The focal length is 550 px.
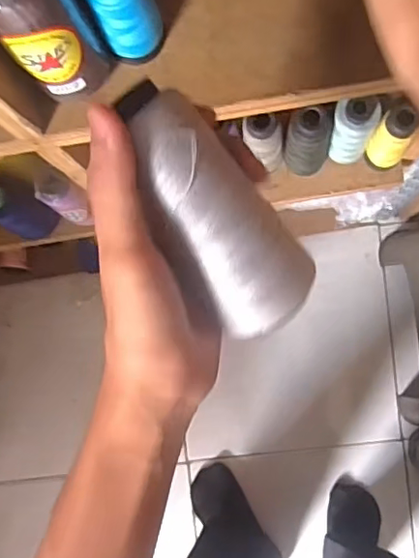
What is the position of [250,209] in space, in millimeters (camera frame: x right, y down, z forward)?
(18, -28, 233)

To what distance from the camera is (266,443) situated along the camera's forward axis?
995mm

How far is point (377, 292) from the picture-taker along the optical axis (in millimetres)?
985

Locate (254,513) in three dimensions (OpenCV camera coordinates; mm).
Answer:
(83, 433, 967)

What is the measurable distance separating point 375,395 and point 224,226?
2.775 feet

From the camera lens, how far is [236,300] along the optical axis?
0.239 m

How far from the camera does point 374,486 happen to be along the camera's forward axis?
0.966 metres

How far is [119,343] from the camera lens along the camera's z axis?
0.740 ft

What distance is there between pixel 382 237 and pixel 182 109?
0.833 m

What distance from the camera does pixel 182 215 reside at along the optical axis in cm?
22.2

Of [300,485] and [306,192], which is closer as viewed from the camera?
[306,192]

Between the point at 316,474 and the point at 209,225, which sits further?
the point at 316,474

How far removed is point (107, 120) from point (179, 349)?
3.64 inches

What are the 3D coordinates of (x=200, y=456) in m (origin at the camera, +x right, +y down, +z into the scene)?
(-0.015, 0.330, 0.986)

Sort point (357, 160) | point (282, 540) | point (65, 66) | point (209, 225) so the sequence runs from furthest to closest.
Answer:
point (282, 540) → point (357, 160) → point (65, 66) → point (209, 225)

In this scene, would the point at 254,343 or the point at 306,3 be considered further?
the point at 254,343

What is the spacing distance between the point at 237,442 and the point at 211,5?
781 millimetres

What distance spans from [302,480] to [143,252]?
88.3cm

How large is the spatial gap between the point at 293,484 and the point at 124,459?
837 millimetres

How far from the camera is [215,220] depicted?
0.738ft

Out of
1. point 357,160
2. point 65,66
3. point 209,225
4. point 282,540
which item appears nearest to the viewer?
point 209,225

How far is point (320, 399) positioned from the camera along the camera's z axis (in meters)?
1.000

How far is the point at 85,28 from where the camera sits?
33.8 cm
